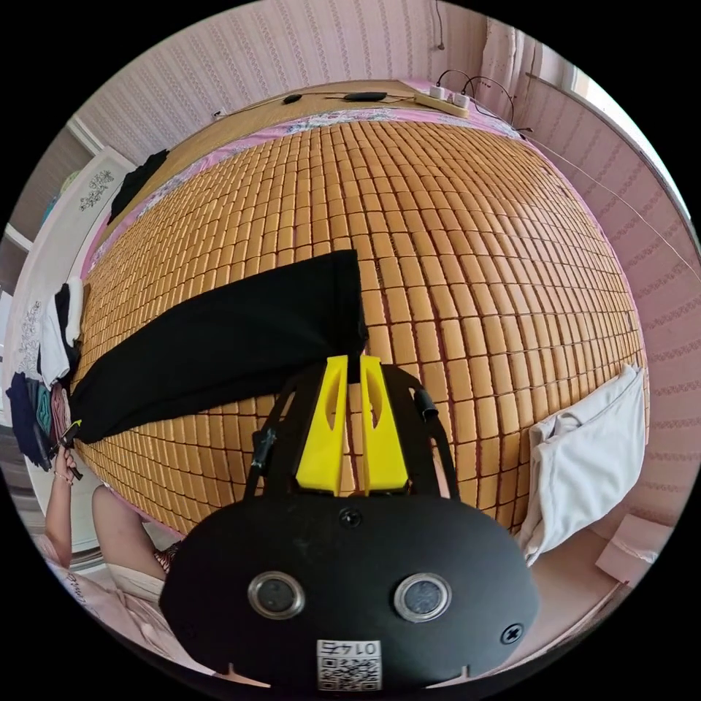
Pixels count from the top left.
The depth at point (443, 204) is 8.2 in.
Of the pair point (436, 369) and point (461, 210), the one farther out is point (461, 210).
Point (498, 299) is at a depth of 7.0 in.
The distance between the lens and point (432, 192) is 8.4 in.
